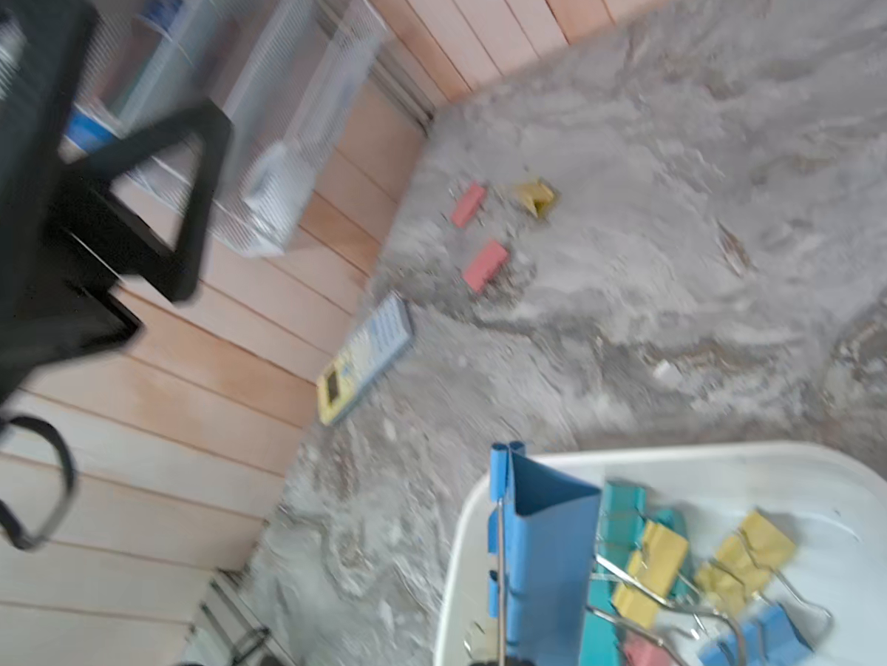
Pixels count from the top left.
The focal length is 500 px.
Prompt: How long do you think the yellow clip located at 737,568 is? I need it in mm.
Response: 49

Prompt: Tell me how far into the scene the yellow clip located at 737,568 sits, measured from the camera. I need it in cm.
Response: 26.9

